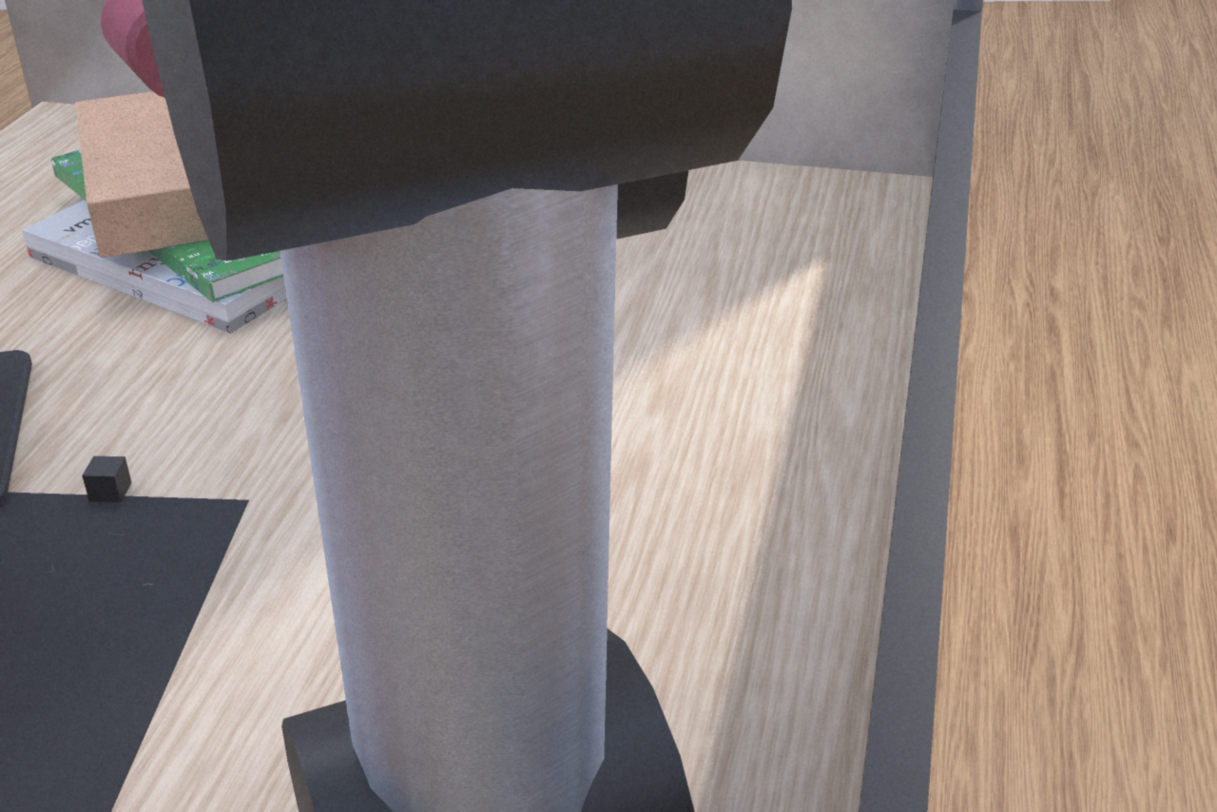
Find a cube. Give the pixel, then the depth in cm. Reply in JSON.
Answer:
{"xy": [106, 479], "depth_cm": 77.9}

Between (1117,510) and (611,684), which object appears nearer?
(611,684)

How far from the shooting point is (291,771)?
1.643 ft

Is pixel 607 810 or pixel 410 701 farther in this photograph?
pixel 607 810

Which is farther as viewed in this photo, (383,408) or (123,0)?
(123,0)

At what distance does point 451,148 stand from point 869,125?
0.869 meters

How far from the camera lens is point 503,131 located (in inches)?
10.85

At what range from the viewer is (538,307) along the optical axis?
31.8 centimetres

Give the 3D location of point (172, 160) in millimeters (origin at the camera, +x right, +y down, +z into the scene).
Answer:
(-291, -164, 970)

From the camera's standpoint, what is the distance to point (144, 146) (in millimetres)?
988

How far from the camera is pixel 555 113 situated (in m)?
0.277

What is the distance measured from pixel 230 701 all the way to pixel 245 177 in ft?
1.492

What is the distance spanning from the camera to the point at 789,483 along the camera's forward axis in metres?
0.794

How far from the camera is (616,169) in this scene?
30.3cm

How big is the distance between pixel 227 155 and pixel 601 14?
0.072 metres

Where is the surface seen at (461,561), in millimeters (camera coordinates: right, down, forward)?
(-36, 38, 357)

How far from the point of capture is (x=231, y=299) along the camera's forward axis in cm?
92.4

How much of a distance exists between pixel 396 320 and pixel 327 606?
0.431m
